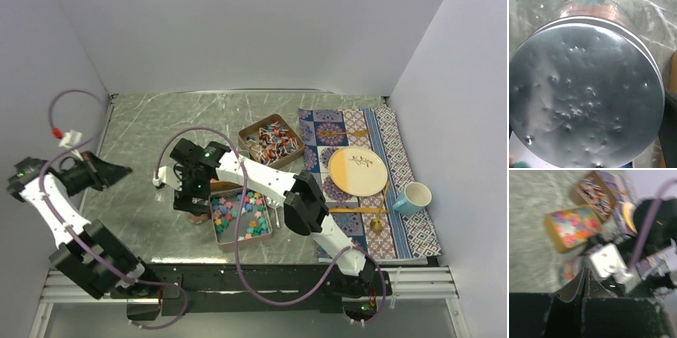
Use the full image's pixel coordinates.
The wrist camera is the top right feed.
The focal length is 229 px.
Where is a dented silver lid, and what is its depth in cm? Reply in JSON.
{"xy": [582, 98], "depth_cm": 11.3}
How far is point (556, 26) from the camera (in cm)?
10.5
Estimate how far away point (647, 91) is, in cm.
11.0
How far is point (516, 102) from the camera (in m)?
0.118
